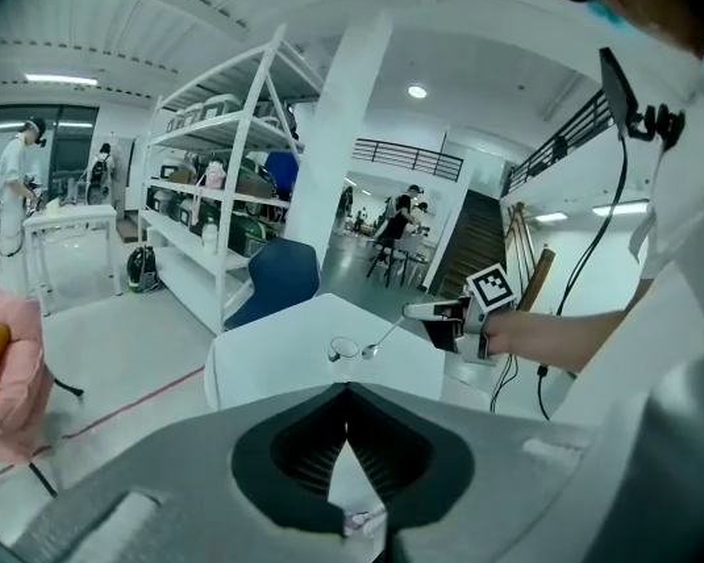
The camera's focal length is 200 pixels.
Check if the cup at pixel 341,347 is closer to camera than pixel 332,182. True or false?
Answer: True
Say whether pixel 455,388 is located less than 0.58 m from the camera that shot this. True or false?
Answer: False
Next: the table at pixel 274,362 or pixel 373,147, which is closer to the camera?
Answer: The table at pixel 274,362
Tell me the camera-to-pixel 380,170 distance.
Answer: Approximately 6.07 m
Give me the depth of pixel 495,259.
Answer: Approximately 3.53 m
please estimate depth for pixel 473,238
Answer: Approximately 3.95 m
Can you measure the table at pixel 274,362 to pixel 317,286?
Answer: Approximately 0.72 m
